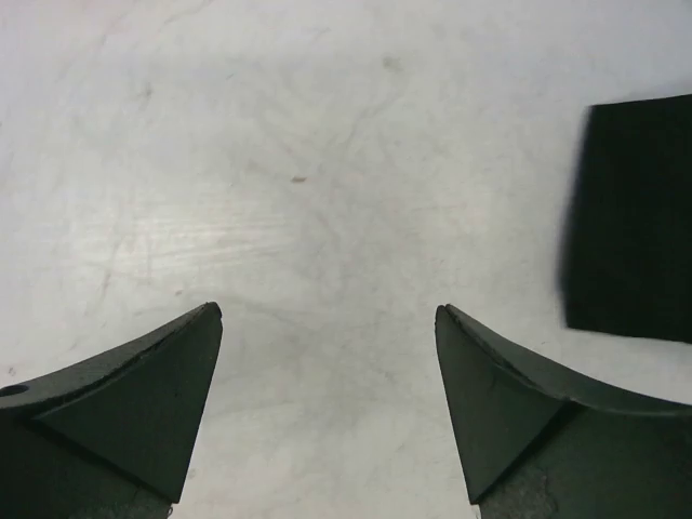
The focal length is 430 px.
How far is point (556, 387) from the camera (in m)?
0.077
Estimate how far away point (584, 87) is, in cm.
41.2
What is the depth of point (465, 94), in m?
0.374
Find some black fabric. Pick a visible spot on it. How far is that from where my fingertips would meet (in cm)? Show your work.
Where the fingertips would meet: at (329, 313), depth ≈ 14.9 cm
Black fabric: at (625, 278), depth ≈ 41.4 cm
Ahead = object depth - fingertip depth = 41.4 - 14.9 = 26.5 cm
Right of the fingertips ≈ 28.2 cm
Down from the fingertips ≈ -0.3 cm
Straight-line distance = √(ahead² + right² + down²) = √(26.5² + 28.2² + (-0.3)²) = 38.7 cm
